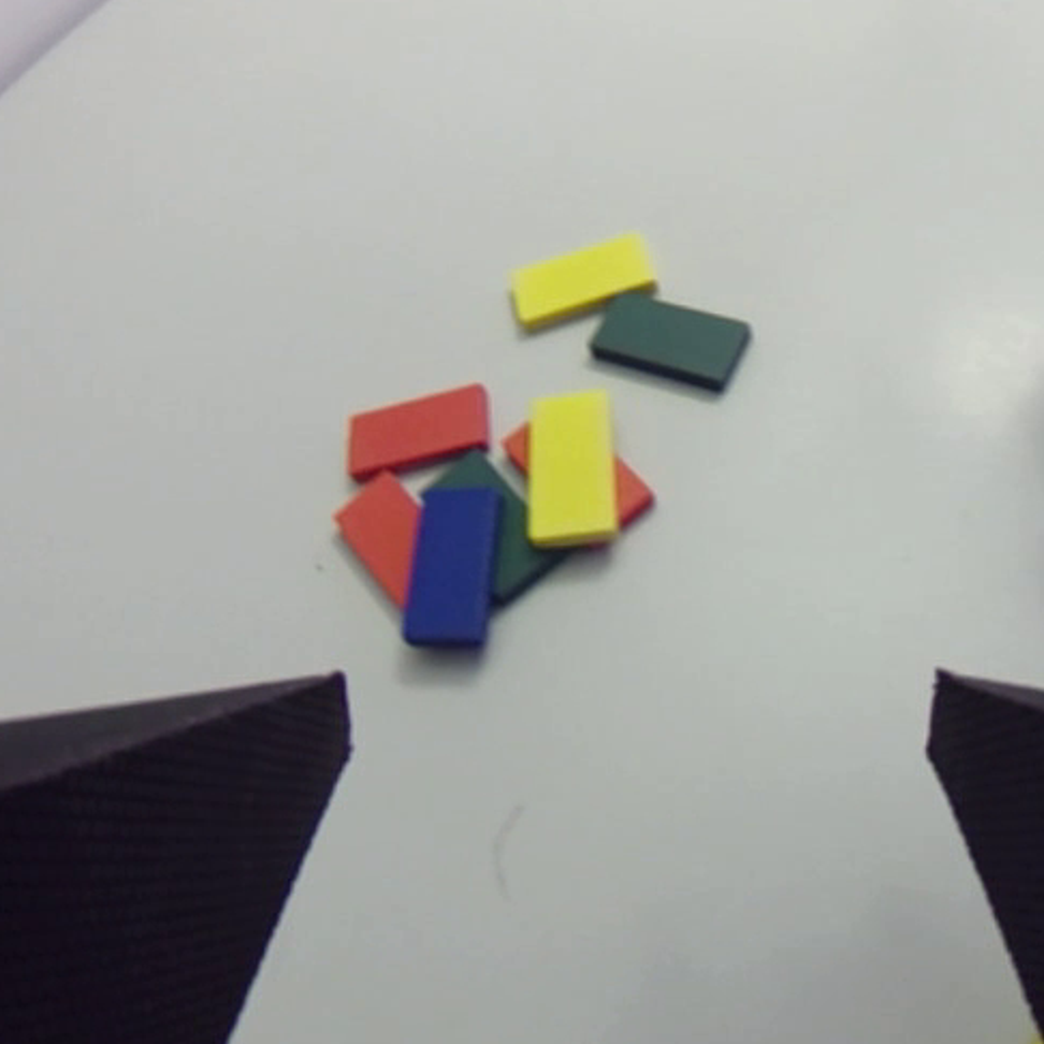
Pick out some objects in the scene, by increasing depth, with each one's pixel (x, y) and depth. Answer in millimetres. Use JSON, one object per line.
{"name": "blue block", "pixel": [454, 561], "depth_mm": 239}
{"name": "dark green block", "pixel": [520, 563], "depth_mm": 242}
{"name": "yellow block", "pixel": [572, 486], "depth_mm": 244}
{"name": "red block", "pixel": [379, 523], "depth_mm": 257}
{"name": "red block", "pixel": [454, 422], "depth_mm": 271}
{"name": "dark green block", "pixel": [649, 334], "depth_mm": 273}
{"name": "yellow block", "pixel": [570, 284], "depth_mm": 290}

